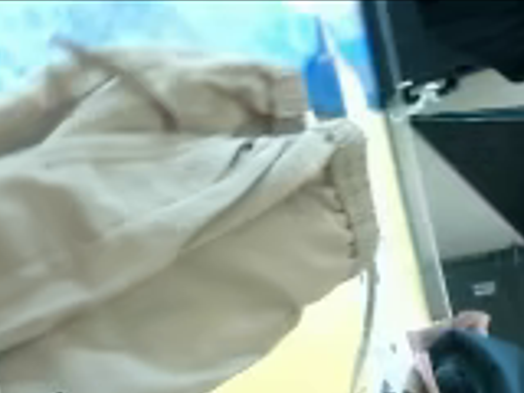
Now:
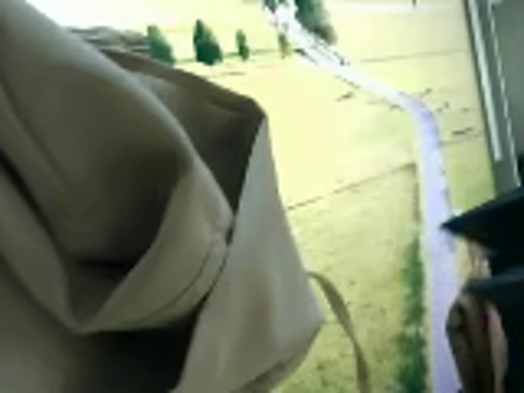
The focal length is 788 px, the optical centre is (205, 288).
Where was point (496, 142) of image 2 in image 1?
[423, 253]
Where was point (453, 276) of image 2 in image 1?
[401, 371]
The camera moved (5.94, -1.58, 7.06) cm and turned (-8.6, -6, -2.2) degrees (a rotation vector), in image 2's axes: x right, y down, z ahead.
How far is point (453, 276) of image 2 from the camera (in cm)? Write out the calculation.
Match in image 1: (401, 371)
Lens distortion: small
With the camera's turn undone = (401, 371) rotated by (8.6, 6, 2.2) degrees = (489, 262)
Parallax in x = 489 - 453 = 36 px
Pixels from centre = 489 - 205 = 284 px
Depth = (focal length * move right - pixels from centre * move ahead) / parallax = (788 * 5.94 - 284 * 7.06) / 36 = (4680.72 - 2005.04) / 36 = 2675.68 / 36 = 74.3 cm
